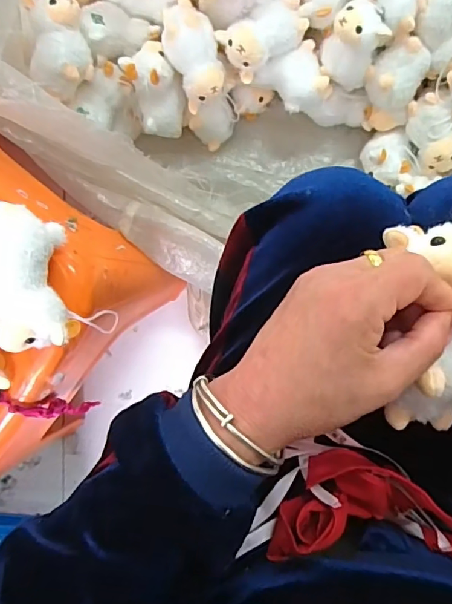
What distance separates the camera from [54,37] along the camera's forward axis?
56.0 centimetres

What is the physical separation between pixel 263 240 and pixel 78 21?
0.444 meters

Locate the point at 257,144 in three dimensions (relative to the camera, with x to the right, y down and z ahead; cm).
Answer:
(4.9, -24.3, 74.2)

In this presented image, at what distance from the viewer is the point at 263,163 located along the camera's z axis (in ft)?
2.455

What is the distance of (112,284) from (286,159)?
1.249 feet

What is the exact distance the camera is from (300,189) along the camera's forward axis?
313 mm

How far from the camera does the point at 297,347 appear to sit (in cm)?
23.8

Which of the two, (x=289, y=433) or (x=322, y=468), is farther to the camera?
(x=322, y=468)

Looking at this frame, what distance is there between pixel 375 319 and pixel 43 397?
0.366m

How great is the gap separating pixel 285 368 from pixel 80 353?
0.308 meters

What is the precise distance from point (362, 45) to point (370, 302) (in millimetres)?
484

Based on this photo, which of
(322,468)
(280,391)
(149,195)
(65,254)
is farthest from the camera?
(149,195)

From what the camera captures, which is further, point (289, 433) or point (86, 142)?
point (86, 142)

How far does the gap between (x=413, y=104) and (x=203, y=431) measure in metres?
0.576

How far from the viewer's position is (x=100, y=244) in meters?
0.519

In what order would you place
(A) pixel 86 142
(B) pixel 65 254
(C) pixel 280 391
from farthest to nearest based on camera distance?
(A) pixel 86 142, (B) pixel 65 254, (C) pixel 280 391

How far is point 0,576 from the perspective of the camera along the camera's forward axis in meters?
0.257

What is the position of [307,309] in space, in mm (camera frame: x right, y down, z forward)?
(41, 4, 239)

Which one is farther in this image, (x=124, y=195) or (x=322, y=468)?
(x=124, y=195)

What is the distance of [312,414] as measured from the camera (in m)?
0.244

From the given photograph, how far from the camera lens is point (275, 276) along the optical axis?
315mm

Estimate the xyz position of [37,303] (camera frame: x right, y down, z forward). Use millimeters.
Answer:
(-156, 1, 402)

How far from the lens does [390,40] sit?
2.030ft
